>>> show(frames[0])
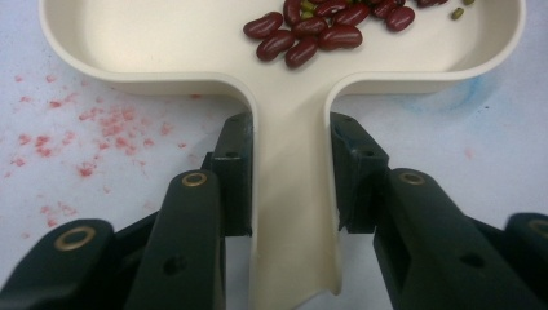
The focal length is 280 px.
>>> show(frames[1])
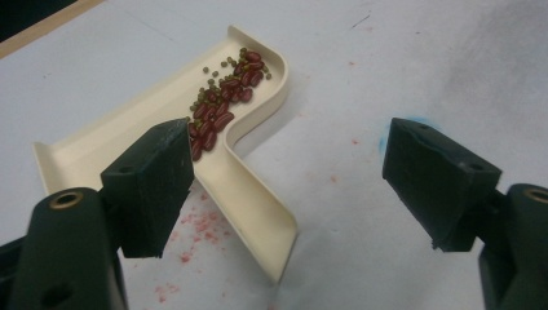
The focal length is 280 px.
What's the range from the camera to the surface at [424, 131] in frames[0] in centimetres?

roughly 11.3 centimeters

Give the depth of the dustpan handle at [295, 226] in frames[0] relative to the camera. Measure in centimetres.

roughly 10.2 centimeters

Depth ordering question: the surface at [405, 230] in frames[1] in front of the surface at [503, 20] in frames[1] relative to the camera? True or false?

true

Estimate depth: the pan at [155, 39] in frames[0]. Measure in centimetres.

roughly 11.1 centimeters

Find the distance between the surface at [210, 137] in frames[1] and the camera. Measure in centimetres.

roughly 19.0 centimeters

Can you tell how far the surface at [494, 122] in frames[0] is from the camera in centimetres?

roughly 11.5 centimeters

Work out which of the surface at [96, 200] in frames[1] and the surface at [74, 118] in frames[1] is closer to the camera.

the surface at [96, 200] in frames[1]

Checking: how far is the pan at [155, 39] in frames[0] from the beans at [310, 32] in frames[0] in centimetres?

roughly 6.1 centimeters

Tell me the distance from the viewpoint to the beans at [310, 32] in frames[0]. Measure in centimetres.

roughly 10.7 centimeters

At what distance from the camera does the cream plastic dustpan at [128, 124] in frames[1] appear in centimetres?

roughly 21.6 centimeters

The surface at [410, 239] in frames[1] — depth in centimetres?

roughly 13.8 centimeters

